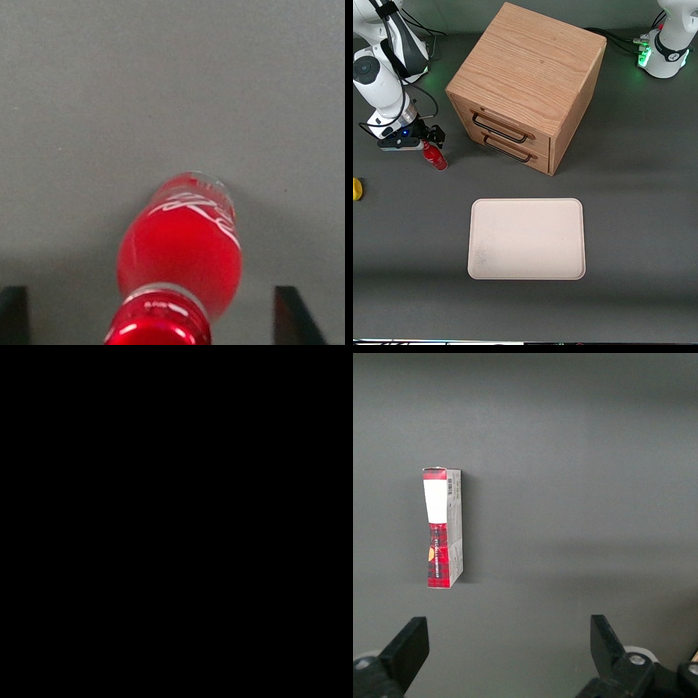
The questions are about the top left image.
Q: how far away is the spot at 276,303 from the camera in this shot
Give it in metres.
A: Approximately 0.136 m.
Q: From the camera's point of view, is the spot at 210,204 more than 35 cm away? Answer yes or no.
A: no
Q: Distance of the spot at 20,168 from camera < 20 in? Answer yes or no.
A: yes
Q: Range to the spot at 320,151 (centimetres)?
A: The camera is 28.9 cm from the spot at 320,151.
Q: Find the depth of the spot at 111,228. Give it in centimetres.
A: It's roughly 30.5 cm from the lens.
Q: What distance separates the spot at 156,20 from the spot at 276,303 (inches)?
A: That's roughly 8.1 in.
